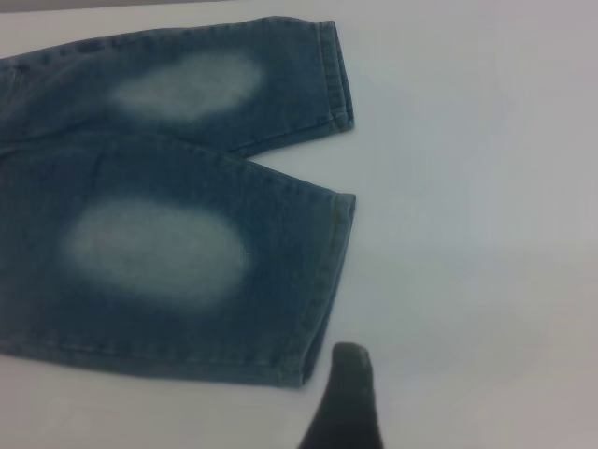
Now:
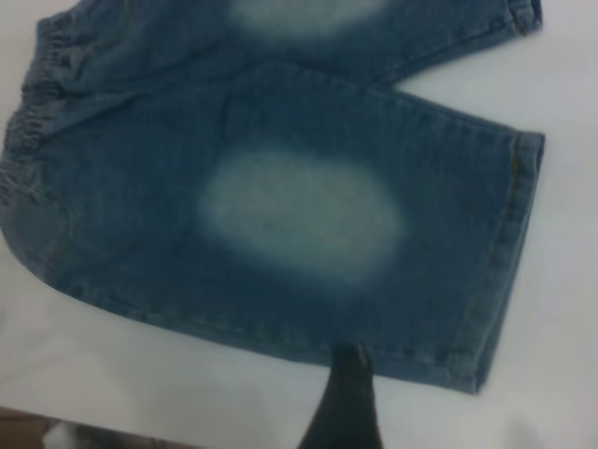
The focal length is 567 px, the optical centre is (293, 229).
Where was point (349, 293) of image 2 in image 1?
[199, 312]
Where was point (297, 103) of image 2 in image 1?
[163, 164]
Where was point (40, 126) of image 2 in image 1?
out of view
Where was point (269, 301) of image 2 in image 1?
[123, 322]
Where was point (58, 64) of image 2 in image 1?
out of view
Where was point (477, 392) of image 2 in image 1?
[303, 385]
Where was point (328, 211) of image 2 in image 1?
[184, 248]
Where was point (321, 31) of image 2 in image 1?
[188, 115]
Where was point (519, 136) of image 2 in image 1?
[337, 195]
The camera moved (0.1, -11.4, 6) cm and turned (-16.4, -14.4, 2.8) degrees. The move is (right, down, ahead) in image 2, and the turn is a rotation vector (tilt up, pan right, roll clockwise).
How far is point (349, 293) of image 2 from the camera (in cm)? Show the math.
In image 1: (199, 312)
Lens distortion: small
Corrected for the turn = (199, 312) rotated by (16.4, 14.4, -2.8) degrees = (344, 149)
Shift in y = 149 - 293 = -144 px
Pixels from centre = 149 - 229 = -80 px
Depth = (focal length * move down - pixels from centre * move ahead) / shift = (567 * (-11.4) - (-80) * 6) / (-144) = (-6463.8 - (-480)) / (-144) = -5983.8 / (-144) = 41.6 cm
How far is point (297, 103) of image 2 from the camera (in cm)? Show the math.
In image 1: (163, 164)
Lens distortion: small
Corrected for the turn = (163, 164) rotated by (16.4, 14.4, -2.8) degrees = (297, -4)
Shift in y = -4 - 103 = -107 px
Pixels from centre = -4 - 229 = -233 px
Depth = (focal length * move down - pixels from centre * move ahead) / shift = (567 * (-11.4) - (-233) * 6) / (-107) = (-6463.8 - (-1398)) / (-107) = -5065.8 / (-107) = 47.3 cm
